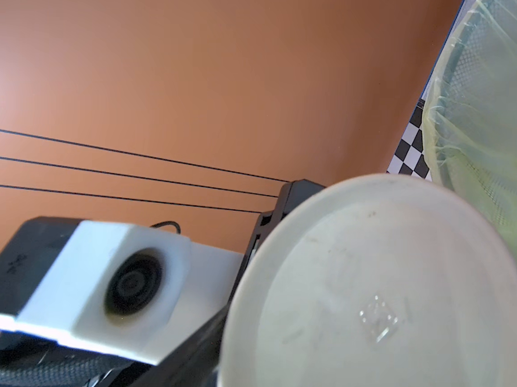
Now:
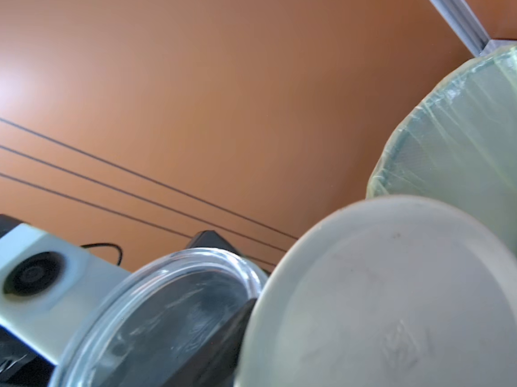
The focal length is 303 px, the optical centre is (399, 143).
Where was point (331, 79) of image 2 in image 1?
[327, 5]
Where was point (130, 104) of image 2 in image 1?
[104, 75]
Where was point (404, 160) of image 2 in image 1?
[461, 80]
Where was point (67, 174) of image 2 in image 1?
[60, 168]
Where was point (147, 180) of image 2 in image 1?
[151, 159]
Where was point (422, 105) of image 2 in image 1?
[476, 7]
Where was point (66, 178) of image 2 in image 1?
[61, 173]
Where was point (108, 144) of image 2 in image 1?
[95, 126]
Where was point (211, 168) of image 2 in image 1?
[217, 133]
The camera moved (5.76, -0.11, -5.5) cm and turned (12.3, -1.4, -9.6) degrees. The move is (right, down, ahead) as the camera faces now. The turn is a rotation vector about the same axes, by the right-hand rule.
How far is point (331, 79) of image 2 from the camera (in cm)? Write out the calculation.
Match in image 1: (327, 5)
Lens distortion: small, but non-square pixels can throw off triangulation
Depth ~ 64.1 cm
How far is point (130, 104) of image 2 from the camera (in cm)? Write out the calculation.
Match in image 1: (104, 75)
Lens distortion: small, but non-square pixels can throw off triangulation
Depth ~ 50.0 cm
